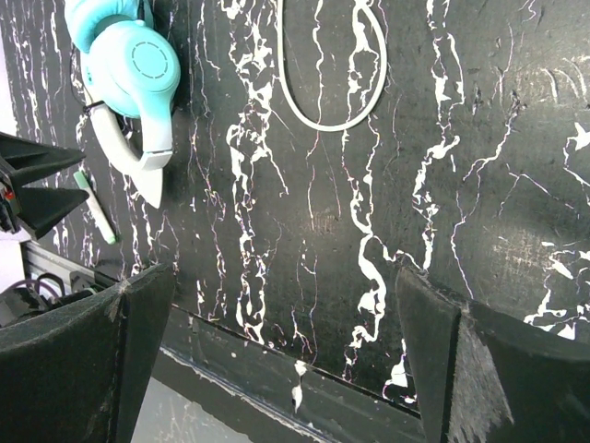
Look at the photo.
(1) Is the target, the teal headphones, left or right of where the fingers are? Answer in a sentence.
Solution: For the teal headphones, it's left.
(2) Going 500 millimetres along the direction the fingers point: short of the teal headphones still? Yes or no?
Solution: No.
